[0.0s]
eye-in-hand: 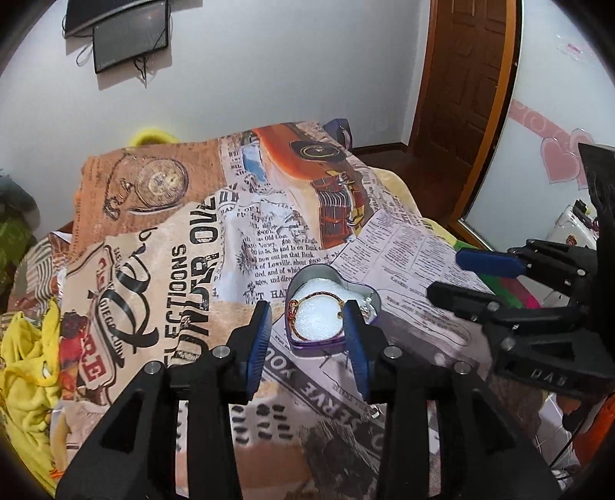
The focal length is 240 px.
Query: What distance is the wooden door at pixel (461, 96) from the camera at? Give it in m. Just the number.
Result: 1.252
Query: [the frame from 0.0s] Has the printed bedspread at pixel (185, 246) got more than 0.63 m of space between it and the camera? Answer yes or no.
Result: no
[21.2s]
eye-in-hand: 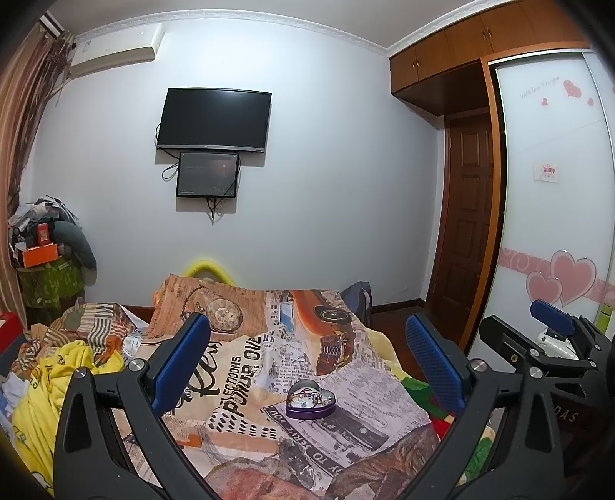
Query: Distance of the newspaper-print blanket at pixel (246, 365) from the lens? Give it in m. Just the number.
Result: 0.512
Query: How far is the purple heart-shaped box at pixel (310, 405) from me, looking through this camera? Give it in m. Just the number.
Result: 0.399
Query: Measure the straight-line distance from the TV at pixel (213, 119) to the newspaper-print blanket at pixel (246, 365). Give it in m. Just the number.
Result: 1.429
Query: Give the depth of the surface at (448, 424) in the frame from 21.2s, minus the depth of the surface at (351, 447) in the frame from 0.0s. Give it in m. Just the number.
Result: 0.171
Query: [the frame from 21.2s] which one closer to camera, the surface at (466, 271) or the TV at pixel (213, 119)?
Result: TV at pixel (213, 119)
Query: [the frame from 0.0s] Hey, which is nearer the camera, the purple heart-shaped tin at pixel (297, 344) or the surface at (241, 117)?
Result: purple heart-shaped tin at pixel (297, 344)
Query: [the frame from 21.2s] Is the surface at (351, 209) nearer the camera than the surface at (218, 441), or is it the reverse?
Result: surface at (218, 441)
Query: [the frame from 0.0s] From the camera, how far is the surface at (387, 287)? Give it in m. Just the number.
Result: 0.280
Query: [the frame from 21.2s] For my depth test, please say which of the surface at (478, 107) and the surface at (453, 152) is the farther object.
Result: surface at (453, 152)
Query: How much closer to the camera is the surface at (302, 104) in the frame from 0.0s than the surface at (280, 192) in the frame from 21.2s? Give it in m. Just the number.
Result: 0.276
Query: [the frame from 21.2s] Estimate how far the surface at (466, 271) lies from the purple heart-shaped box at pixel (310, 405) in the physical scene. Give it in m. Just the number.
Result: 1.967
